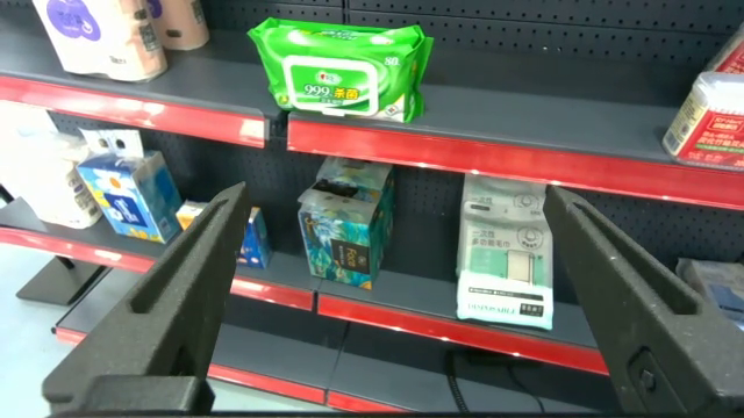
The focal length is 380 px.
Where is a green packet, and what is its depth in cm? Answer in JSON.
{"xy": [344, 70], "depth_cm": 42.6}
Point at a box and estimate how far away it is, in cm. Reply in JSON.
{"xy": [130, 184], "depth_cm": 71.2}
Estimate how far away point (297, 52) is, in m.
0.429
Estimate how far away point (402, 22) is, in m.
0.651
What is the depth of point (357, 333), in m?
1.052
